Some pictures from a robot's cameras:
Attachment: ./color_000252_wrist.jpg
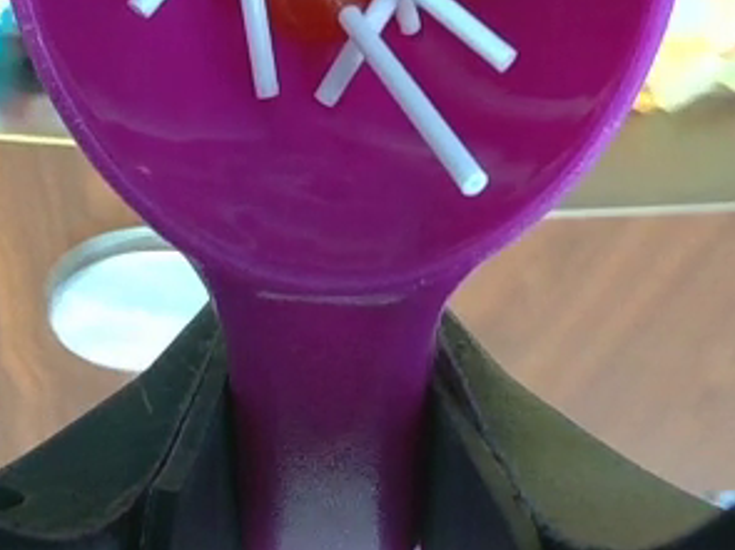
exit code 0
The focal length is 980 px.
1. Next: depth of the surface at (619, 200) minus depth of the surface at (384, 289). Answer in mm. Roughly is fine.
My estimate is 238mm.
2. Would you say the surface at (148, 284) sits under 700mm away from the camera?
Yes.
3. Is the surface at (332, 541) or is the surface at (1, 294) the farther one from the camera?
Farther: the surface at (1, 294)
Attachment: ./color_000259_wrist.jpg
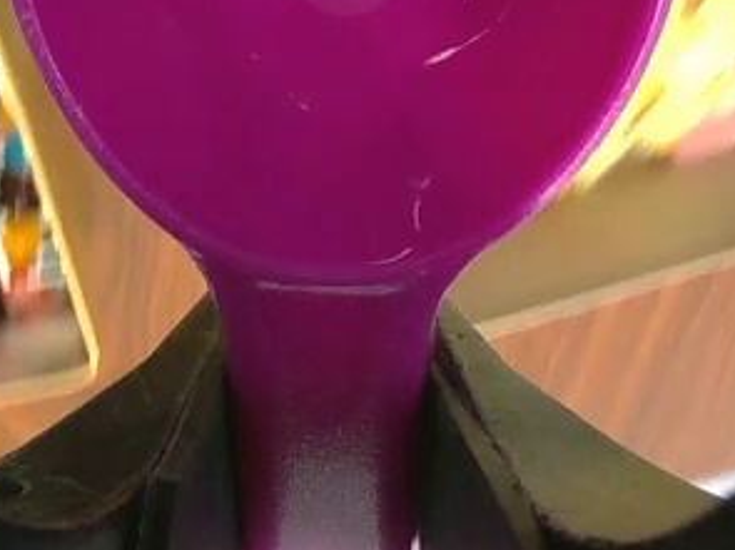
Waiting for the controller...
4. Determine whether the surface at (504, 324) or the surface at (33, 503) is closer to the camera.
The surface at (33, 503), I think.
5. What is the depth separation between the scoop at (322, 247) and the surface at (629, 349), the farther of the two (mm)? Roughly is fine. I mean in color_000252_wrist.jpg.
Approximately 444mm.
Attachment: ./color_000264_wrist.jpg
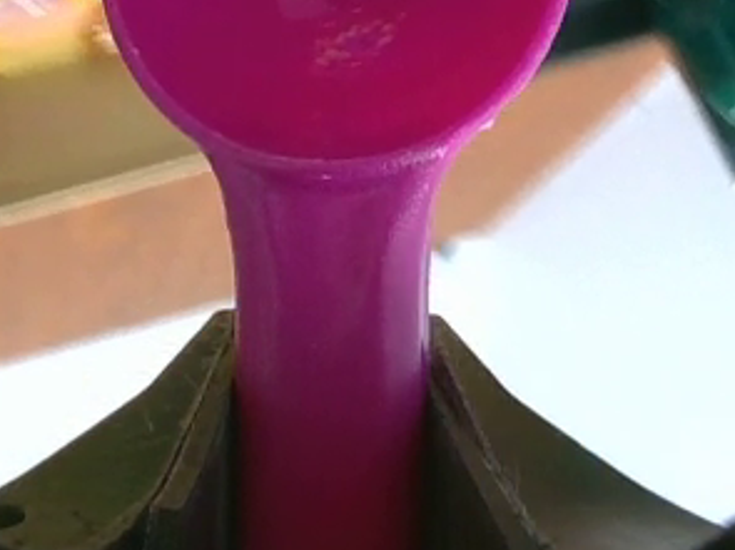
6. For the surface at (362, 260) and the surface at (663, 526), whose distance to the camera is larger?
The surface at (362, 260) is more distant.
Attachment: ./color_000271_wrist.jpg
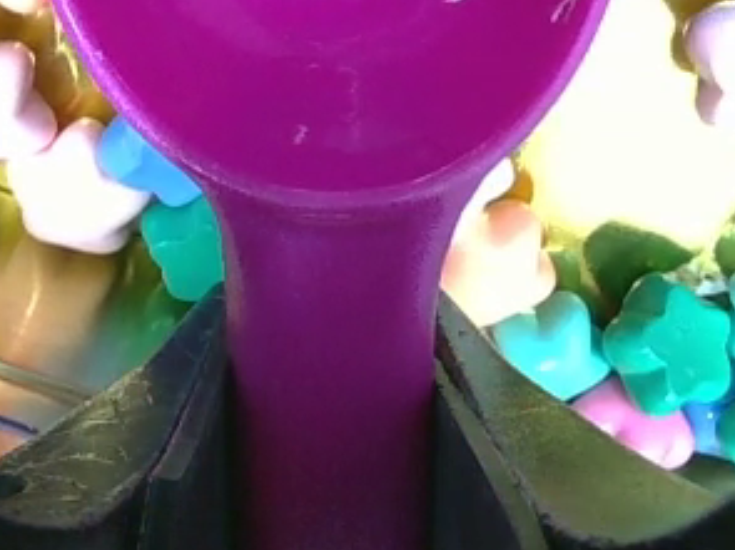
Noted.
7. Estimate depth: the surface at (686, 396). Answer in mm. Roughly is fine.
About 173mm.
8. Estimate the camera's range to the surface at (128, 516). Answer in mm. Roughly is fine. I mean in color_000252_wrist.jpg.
65mm from the camera.
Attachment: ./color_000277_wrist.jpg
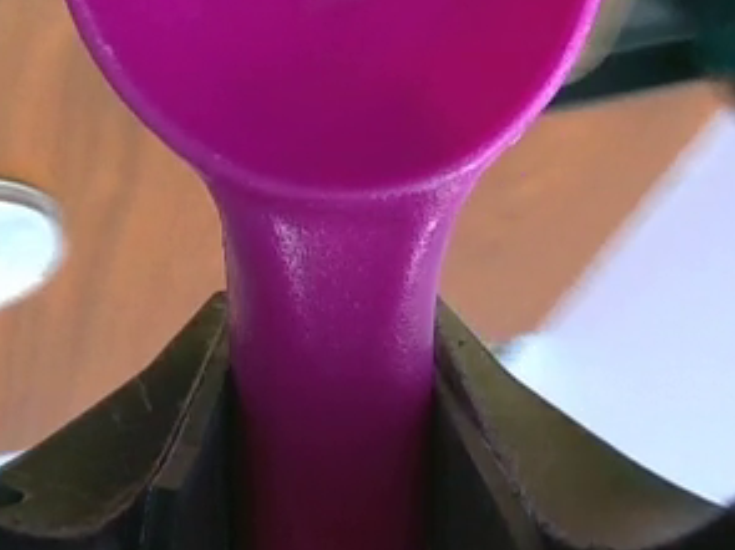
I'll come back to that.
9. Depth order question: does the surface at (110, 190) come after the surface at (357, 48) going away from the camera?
Yes.
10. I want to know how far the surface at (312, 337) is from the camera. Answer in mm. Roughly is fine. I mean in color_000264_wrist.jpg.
Somewhere near 108mm.
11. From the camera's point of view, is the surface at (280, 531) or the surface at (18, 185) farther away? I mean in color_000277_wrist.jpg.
The surface at (18, 185) is the more distant one.
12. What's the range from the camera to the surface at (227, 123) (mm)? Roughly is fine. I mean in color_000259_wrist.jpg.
I'd estimate 92mm.
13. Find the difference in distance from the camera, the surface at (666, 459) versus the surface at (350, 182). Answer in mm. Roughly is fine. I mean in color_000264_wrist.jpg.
Depth difference is 565mm.
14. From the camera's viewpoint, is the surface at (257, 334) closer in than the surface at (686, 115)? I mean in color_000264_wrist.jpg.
Yes.
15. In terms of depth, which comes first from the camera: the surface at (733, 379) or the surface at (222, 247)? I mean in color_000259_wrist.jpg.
Closer: the surface at (222, 247)
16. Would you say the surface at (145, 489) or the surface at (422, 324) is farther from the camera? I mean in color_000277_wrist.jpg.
The surface at (422, 324).
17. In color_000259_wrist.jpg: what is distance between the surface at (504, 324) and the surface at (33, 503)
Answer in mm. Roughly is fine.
That's roughly 287mm.
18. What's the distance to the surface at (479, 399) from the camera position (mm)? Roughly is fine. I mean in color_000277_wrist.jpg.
Maybe 99mm.
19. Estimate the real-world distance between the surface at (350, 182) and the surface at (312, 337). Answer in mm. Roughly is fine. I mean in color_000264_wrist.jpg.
Close to 18mm.
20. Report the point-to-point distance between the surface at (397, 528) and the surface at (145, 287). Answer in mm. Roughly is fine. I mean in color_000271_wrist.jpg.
Best guess: 74mm.
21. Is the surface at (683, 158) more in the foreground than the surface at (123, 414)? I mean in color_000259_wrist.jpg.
No.
